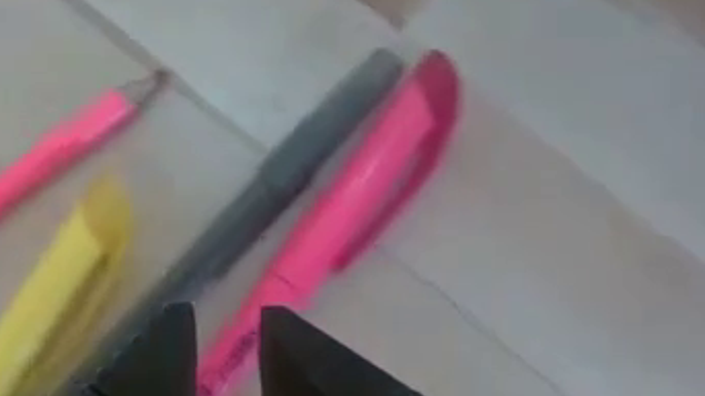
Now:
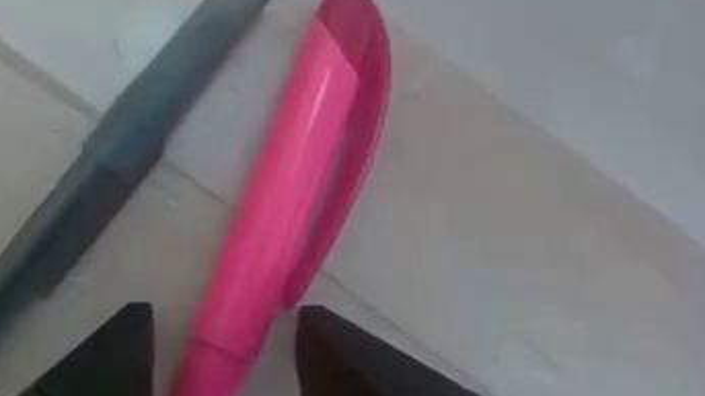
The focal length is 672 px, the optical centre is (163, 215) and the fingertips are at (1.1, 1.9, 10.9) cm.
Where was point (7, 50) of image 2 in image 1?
[202, 100]
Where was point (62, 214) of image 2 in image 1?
[238, 220]
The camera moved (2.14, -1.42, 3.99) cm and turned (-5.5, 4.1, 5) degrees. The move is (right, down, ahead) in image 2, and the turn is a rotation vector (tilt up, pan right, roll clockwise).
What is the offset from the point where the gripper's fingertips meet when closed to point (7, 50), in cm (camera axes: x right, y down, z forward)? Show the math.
In image 1: (202, 100)
Lens distortion: small
Corrected for the turn = (202, 100) rotated by (5.5, -4.1, -5) degrees = (141, 32)
Disparity in x = 141 - 7 = 134 px
Pixels from centre = 141 - 163 = -22 px
Depth = (focal length × move right - pixels from centre × move ahead) / disparity = (672 × 2.14 - (-22) × 3.99) / 134 = (1438.08 - (-87.78)) / 134 = 1525.86 / 134 = 11.4 cm
Right of the camera = (x - centre x) × depth / focal length = (7 - 163) × 11.4 / 672 = -2.6 cm
Down from the camera = (y - centre y) × depth / focal length = (50 - 215) × 11.4 / 672 = -2.8 cm
From the fingertips = (right, down, depth) - fingertips = (-2.6, -2.8, 11.4) - (1.1, 1.9, 10.9) = (-3.7, -4.7, 0.5) cm
If I closed now, would that point be between the fingertips? no
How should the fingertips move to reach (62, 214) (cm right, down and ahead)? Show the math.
In image 1: (238, 220)
Lens distortion: small
Corrected for the turn = (238, 220) rotated by (5.5, -4.1, -5) degrees = (187, 151)
Disparity in x = 187 - 62 = 125 px
Pixels from centre = 187 - 163 = 24 px
Depth = (focal length × move right - pixels from centre × move ahead) / disparity = (672 × 2.14 - 24 × 3.99) / 125 = (1438.08 - 95.76) / 125 = 1342.32 / 125 = 10.7 cm
Right of the camera = (x - centre x) × depth / focal length = (62 - 163) × 10.7 / 672 = -1.6 cm
Down from the camera = (y - centre y) × depth / focal length = (214 - 215) × 10.7 / 672 = 0.0 cm
From the fingertips = (right, down, depth) - fingertips = (-1.6, 0.0, 10.7) - (1.1, 1.9, 10.9) = (-2.7, -1.9, -0.2) cm
If I closed now, would that point be between the fingertips? no
